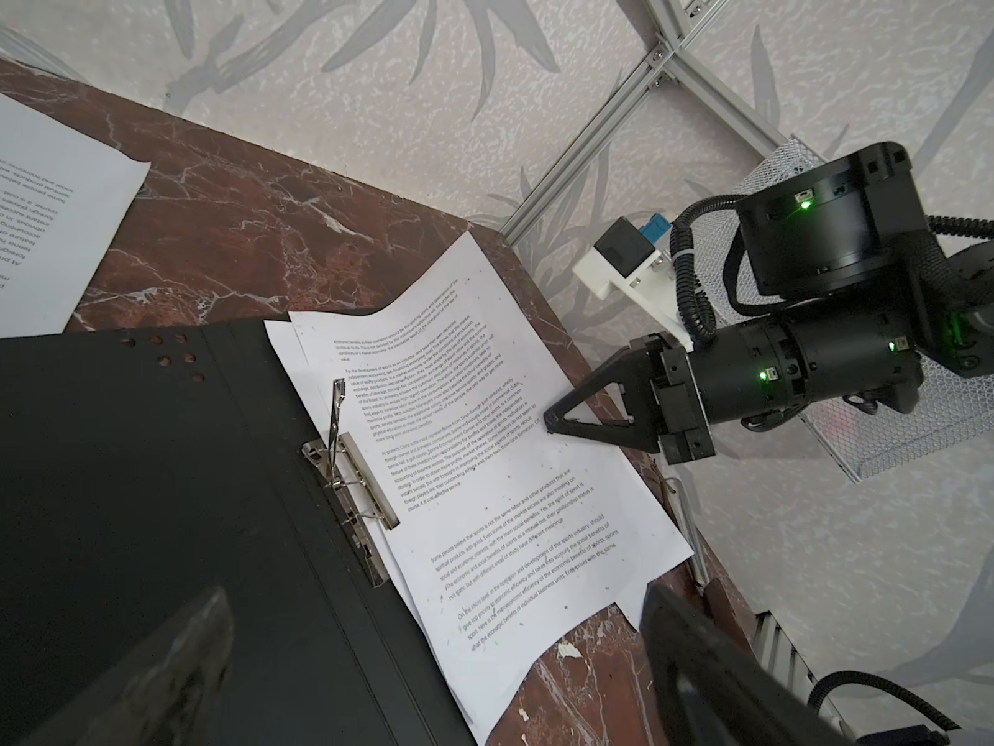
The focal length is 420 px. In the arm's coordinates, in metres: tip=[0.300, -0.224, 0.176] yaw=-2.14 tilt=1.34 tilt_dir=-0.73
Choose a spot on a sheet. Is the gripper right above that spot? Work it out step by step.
Sheet: pixel (534, 524)
Where the gripper would land: (216, 734)
Gap right in the picture ≈ 0.209 m
Gap up in the picture ≈ 0.147 m
Picture right, in the arm's axes = (cos(yaw), sin(yaw)) = (cos(-2.14), sin(-2.14)) = (-0.539, -0.842)
Picture up, in the arm's axes = (-sin(yaw), cos(yaw)) = (0.842, -0.539)
Move = gap right × picture right + gap up × picture up = 0.209 × (-0.539, -0.842) + 0.147 × (0.842, -0.539) = (0.011, -0.255) m
Goal = tip + move = (0.300, -0.224) + (0.011, -0.255) = (0.311, -0.479) m
Length of the move = √(0.011² + (-0.255)²) = 0.255 m
Lined up (within 0.02 m)? 0.255 ≥ 0.02, so no
